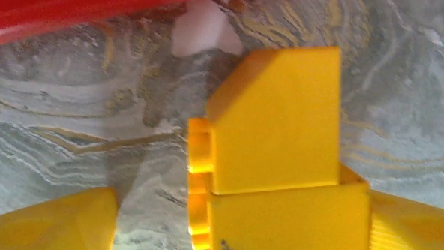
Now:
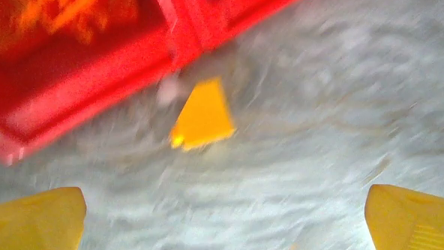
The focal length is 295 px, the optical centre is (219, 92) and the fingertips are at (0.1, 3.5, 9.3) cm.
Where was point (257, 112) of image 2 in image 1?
[351, 121]
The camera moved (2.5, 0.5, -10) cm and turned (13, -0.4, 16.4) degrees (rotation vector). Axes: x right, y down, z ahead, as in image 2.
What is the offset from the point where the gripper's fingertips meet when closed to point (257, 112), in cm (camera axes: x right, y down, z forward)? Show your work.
In image 1: (351, 121)
Lens distortion: small
With the camera's turn undone = (351, 121) rotated by (-13, 0.4, -16.4) degrees = (371, 149)
Shift in x = 371 - 257 = 114 px
Pixels from centre = 371 - 219 = 152 px
Depth = (focal length × move right - pixels from centre × move ahead) / shift = (295 × 2.5 - 152 × (-10)) / 114 = (737.5 - (-1520)) / 114 = 2257.5 / 114 = 19.8 cm
Right of the camera = (x - centre x) × depth / focal length = (257 - 219) × 19.8 / 295 = 2.6 cm
Down from the camera = (y - centre y) × depth / focal length = (112 - 92) × 19.8 / 295 = 1.3 cm
Offset = (right, down, depth) - fingertips = (2.6, 1.3, 19.8) - (0.1, 3.5, 9.3) = (2.5, -2.2, 10.5) cm
If I closed now, would that point be between the fingertips? no
